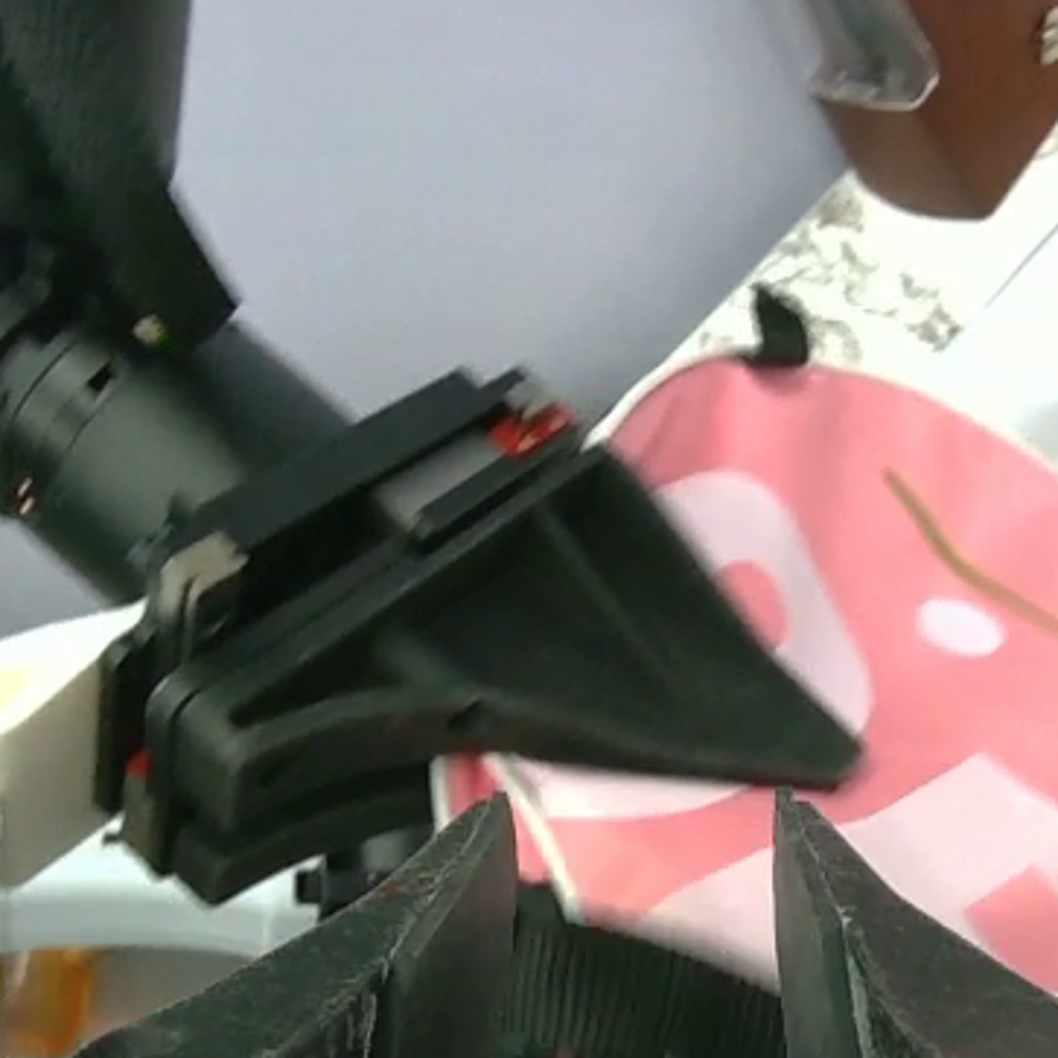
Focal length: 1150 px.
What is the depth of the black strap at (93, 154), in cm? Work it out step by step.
Actual size: about 1.5 cm
Endpoints: (53, 170), (151, 132)
Size in pixels = sqrt((151 - 53)^2 + (170 - 132)^2) = 105 px
Depth = focal length * actual size / size in pixels = 1150 * 1.5 / 105 = 16.4 cm
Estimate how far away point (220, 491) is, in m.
0.190
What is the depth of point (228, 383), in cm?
19.8
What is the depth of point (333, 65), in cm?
51.2
